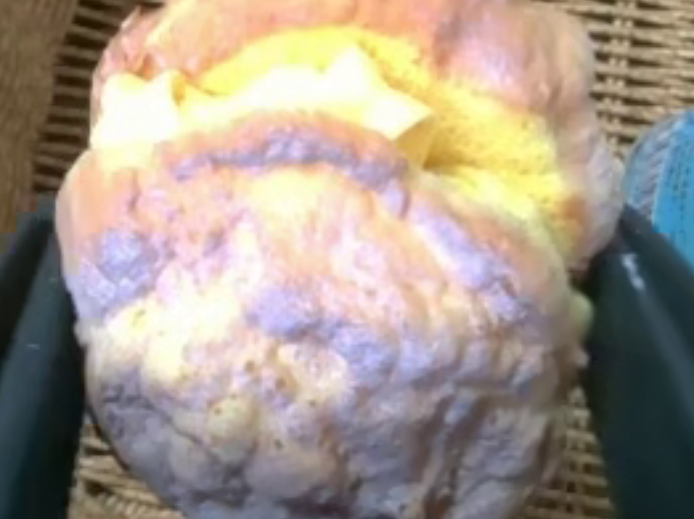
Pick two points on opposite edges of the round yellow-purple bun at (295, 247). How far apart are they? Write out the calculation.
True size ≈ 6.2 cm
Endpoints: (63, 277), (615, 208)
Size in pixels = √((615 − 63)² + (277 − 208)²) = 556 px
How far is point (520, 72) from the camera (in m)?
0.091
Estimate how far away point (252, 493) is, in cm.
8.6
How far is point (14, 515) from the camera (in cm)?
7.6
